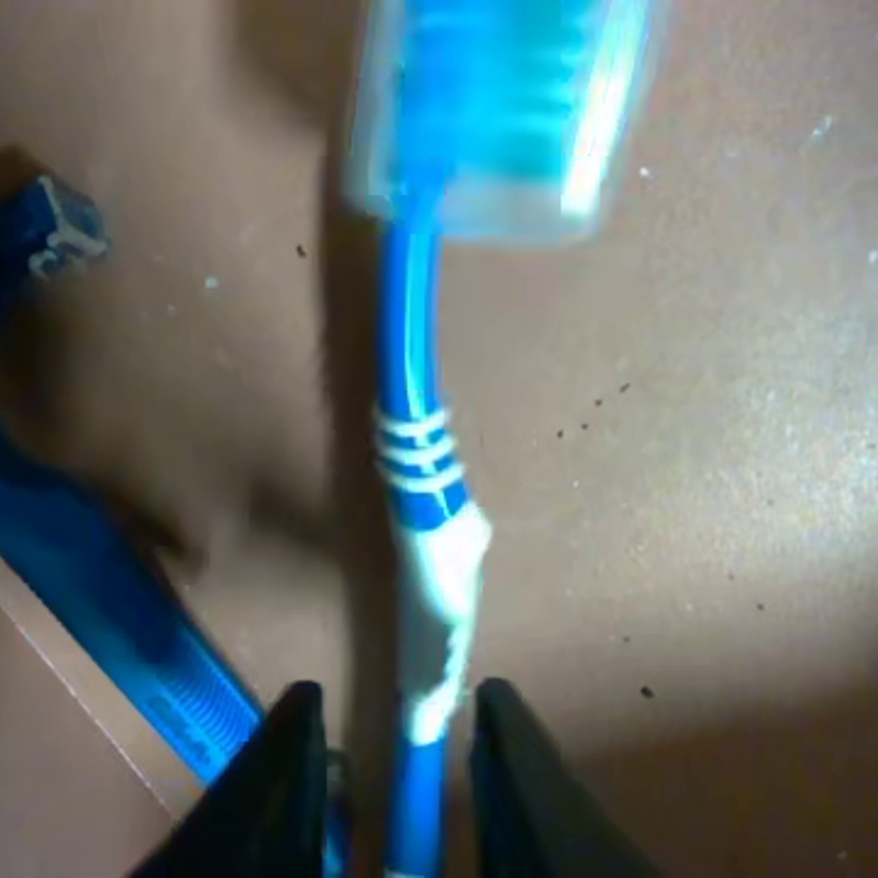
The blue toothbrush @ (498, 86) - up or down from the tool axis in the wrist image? Up.
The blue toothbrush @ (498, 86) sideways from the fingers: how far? Right by 0.9 centimeters.
